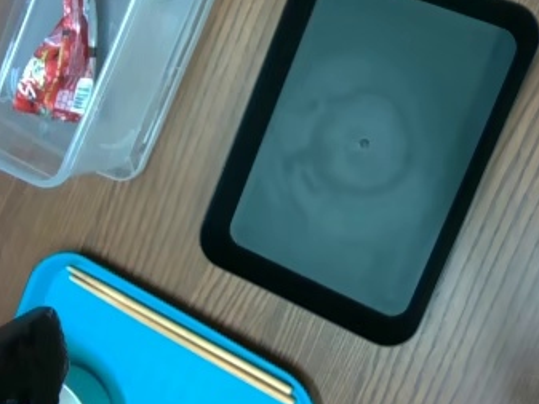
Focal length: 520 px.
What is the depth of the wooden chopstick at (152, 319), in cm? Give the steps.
True span ≈ 23.8 cm
Edge pixels: (71, 274), (293, 398)
Apparent span = √((293 − 71)² + (398 − 274)²) = 254 px
Depth = focal length × true span / apparent span = 520 × 23.8 / 254 = 48.7 cm
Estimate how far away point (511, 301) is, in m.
0.406
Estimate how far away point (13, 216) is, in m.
0.514
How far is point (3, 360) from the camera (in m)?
0.077
